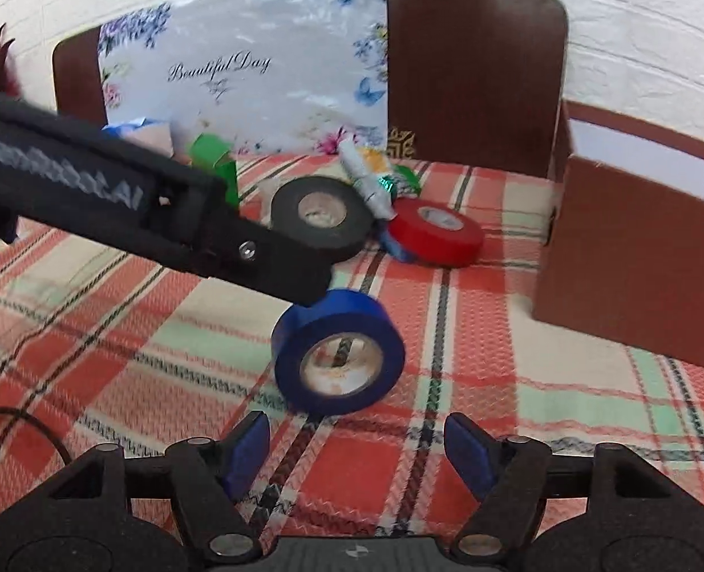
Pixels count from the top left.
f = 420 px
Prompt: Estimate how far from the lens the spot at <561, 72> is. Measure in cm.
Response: 40.2 cm.

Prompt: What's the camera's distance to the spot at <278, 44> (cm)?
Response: 47.9 cm.

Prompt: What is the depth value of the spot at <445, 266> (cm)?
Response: 29.6 cm.

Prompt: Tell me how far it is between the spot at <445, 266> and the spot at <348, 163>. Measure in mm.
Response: 104 mm.

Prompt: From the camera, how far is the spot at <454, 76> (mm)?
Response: 445 mm.

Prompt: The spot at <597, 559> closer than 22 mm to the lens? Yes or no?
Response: No.

